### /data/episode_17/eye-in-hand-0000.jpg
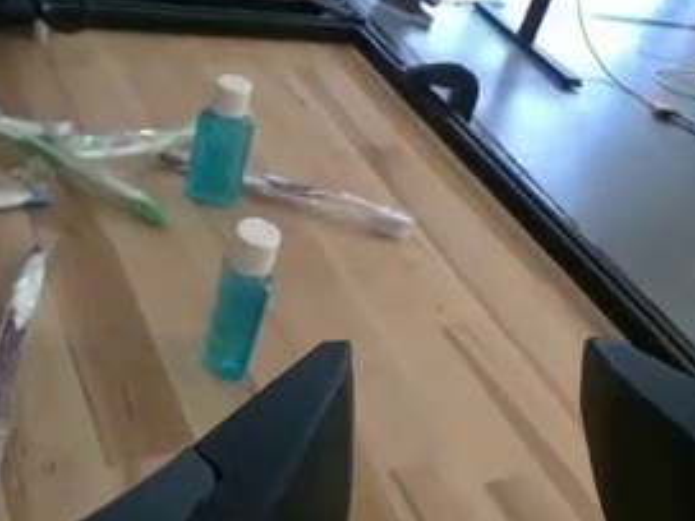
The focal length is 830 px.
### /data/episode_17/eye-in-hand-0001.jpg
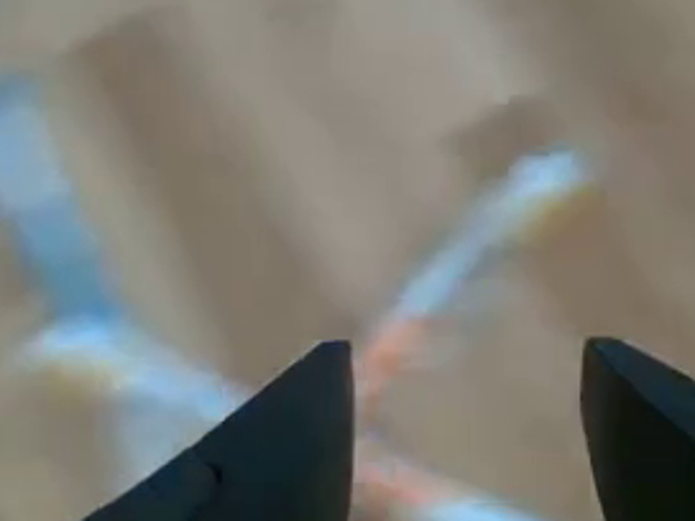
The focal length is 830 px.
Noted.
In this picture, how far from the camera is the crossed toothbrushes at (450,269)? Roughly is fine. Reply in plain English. It's about 10 inches away.
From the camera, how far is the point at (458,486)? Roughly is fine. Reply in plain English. Its depth is about 9 inches.
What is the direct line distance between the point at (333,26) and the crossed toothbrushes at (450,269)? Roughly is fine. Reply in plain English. Roughly 4 inches.
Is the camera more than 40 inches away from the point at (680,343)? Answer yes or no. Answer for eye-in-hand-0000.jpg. No.
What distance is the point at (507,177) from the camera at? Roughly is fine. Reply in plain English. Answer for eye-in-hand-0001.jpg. Approximately 10 inches.
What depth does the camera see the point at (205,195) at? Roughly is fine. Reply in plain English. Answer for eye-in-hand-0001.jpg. It's roughly 11 inches from the lens.
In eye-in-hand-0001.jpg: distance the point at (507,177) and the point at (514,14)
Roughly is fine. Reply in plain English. ~2 inches
